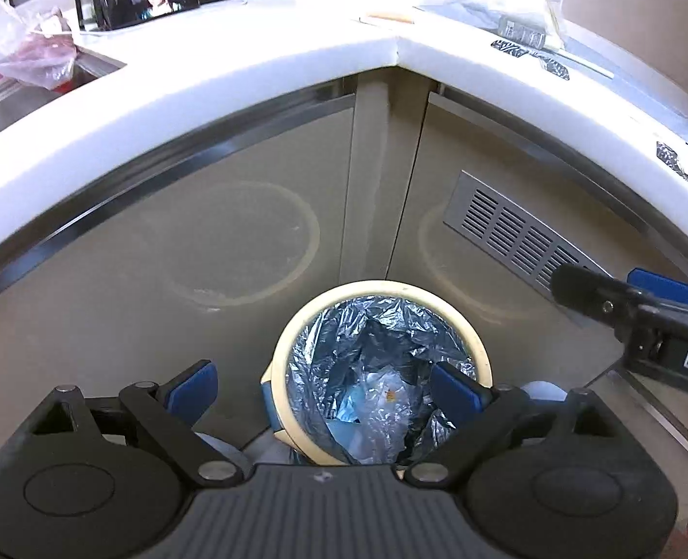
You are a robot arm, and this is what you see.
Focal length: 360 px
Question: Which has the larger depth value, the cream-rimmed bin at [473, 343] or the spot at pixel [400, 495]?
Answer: The cream-rimmed bin at [473, 343].

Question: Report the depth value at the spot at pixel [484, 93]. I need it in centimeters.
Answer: About 29.2 cm.

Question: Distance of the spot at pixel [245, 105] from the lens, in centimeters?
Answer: About 24.6 cm.

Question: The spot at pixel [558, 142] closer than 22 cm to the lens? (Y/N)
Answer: N.

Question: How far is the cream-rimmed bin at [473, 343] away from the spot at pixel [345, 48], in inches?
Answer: About 15.5 in.

